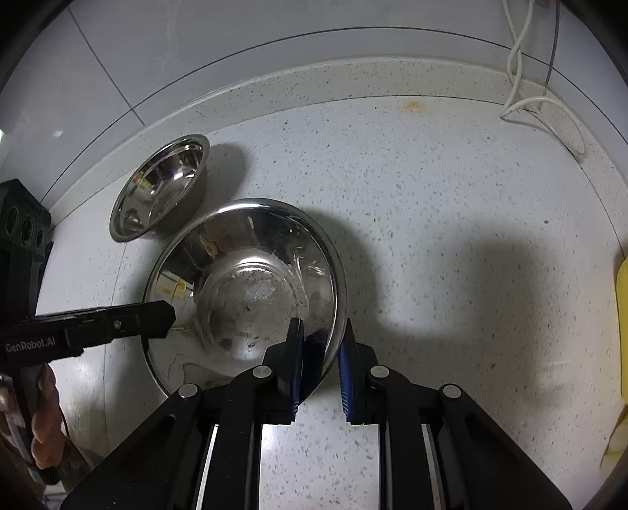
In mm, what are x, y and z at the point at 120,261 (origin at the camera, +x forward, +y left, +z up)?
(200, 212, 4)

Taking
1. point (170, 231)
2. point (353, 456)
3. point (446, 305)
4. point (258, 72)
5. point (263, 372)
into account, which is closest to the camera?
point (263, 372)

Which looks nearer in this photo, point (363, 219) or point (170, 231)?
point (363, 219)

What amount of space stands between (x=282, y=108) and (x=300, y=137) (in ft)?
0.246

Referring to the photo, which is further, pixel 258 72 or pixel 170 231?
pixel 258 72

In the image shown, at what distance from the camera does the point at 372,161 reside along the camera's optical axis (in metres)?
0.181

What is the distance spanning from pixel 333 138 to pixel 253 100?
123 mm

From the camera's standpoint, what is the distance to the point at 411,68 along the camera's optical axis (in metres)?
0.193

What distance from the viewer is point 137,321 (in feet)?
0.314

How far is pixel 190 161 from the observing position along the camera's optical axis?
0.207 m

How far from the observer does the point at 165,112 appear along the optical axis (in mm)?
230

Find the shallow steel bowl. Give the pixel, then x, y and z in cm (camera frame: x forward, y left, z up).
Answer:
(251,290), at (13.8, 3.7, -1.5)

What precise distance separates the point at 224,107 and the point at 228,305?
24.6 cm

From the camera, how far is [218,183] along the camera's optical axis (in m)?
0.208

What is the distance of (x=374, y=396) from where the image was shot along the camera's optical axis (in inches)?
2.62

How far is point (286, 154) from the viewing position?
205 mm

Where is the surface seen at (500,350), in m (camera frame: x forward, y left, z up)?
(0.103, -0.108, -0.050)

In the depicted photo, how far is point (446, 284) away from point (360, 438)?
10.0 cm
